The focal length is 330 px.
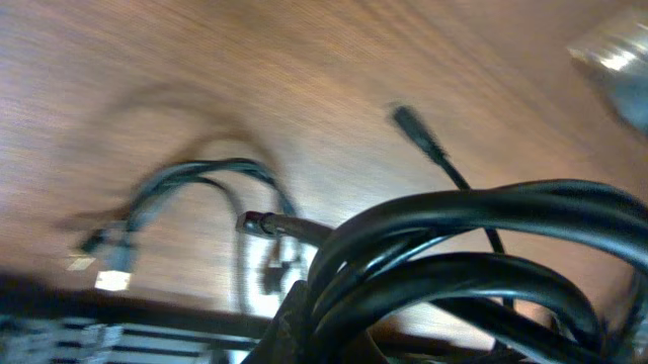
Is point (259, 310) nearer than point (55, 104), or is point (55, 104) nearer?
point (55, 104)

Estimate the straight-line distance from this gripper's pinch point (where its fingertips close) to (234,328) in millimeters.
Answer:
294

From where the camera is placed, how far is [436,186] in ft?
1.19

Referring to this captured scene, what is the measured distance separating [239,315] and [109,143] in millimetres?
214

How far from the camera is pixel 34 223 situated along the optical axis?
0.26 meters

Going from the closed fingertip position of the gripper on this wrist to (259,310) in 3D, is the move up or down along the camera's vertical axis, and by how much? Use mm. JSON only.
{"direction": "down", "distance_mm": 106}

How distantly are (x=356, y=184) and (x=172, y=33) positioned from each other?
20.3cm

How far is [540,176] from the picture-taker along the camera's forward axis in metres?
0.41

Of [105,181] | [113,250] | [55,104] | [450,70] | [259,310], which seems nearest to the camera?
[55,104]

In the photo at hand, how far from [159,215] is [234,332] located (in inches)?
5.85

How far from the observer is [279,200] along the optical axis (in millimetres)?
312

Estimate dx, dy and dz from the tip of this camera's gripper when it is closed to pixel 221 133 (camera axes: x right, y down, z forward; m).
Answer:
(-0.085, -0.074, 0.178)

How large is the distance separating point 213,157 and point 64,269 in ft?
0.52

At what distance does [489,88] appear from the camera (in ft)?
1.10

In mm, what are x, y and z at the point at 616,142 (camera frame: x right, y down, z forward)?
(380, -53, 424)

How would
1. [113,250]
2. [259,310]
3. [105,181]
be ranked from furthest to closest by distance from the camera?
1. [259,310]
2. [113,250]
3. [105,181]

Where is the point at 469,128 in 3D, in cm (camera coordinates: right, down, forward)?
(15.2, -5.7, 34.6)

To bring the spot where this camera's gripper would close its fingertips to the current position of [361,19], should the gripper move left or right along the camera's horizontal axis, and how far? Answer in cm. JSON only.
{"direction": "right", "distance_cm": 3.2}

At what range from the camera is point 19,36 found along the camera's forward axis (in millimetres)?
212

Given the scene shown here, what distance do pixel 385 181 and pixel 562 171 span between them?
251 mm

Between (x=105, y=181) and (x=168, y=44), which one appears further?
(x=105, y=181)

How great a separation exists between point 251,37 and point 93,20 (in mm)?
105

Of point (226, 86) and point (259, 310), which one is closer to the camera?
point (226, 86)

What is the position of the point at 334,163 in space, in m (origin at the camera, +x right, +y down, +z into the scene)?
(0.009, -0.019, 0.315)

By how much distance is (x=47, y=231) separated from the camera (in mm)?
262

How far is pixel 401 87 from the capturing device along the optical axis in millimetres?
305

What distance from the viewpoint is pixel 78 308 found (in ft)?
0.95
